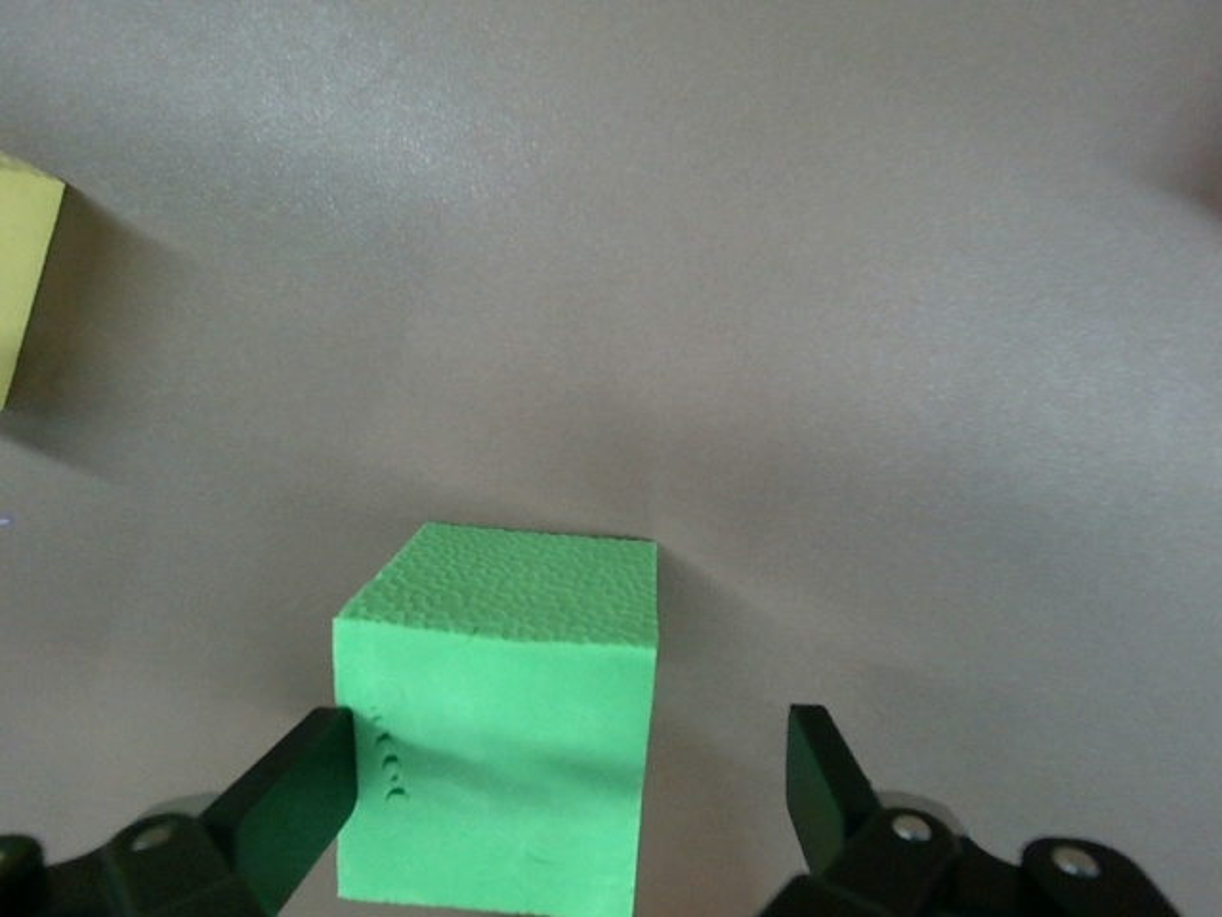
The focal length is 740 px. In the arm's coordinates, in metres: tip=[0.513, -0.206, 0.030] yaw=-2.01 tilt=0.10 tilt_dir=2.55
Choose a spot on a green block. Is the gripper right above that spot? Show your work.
Green block: pixel (499, 734)
Spot straight below the gripper: (570, 746)
Error right in the image ≈ -0.012 m
Error up in the image ≈ 0.016 m
Image right, in the arm's axes = (cos(yaw), sin(yaw)) = (cos(-2.01), sin(-2.01)) = (-0.425, -0.905)
Image up, in the arm's axes = (-sin(yaw), cos(yaw)) = (0.905, -0.425)
Move = error right × image right + error up × image up = -0.012 × (-0.425, -0.905) + 0.016 × (0.905, -0.425) = (0.020, 0.004) m
New position = tip + move = (0.513, -0.206) + (0.020, 0.004) = (0.533, -0.202) m
Length of the move = √(0.020² + 0.004²) = 0.02040 m
Lined up (within 0.02 m)? 0.02040 ≥ 0.02, so no
